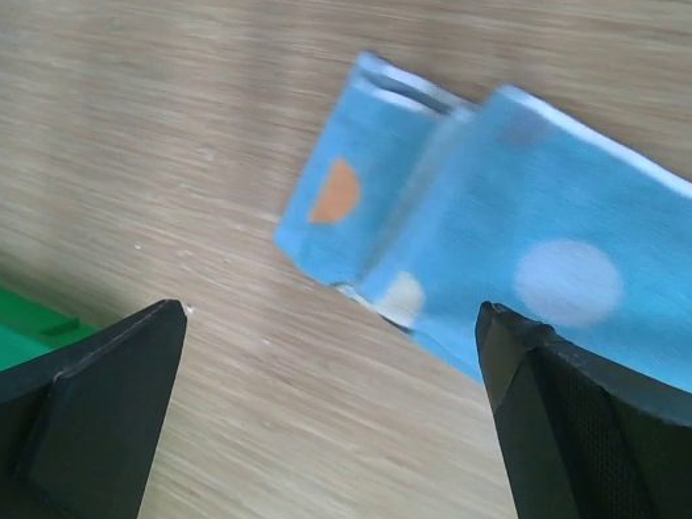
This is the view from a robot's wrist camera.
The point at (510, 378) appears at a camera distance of 12 cm.
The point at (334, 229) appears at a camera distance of 30 cm.
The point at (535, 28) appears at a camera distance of 25 cm.
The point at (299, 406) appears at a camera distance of 35 cm.
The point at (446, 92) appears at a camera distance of 27 cm.
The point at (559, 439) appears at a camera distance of 10 cm.
